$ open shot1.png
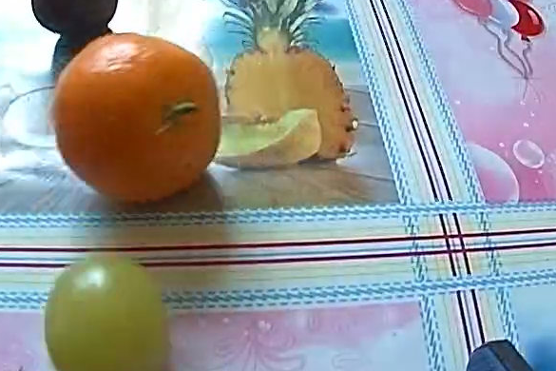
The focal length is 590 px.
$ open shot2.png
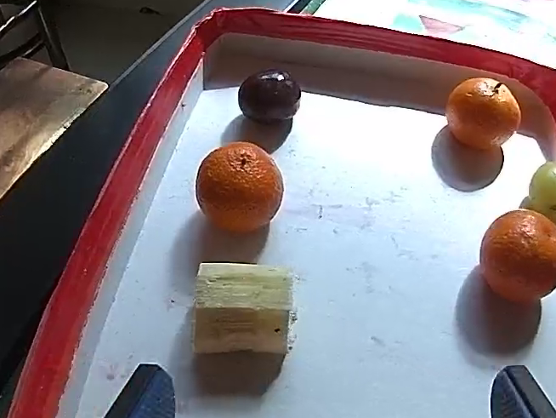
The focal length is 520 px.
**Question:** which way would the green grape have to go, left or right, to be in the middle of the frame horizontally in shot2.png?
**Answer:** left

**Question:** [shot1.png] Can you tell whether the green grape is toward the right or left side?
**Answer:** left

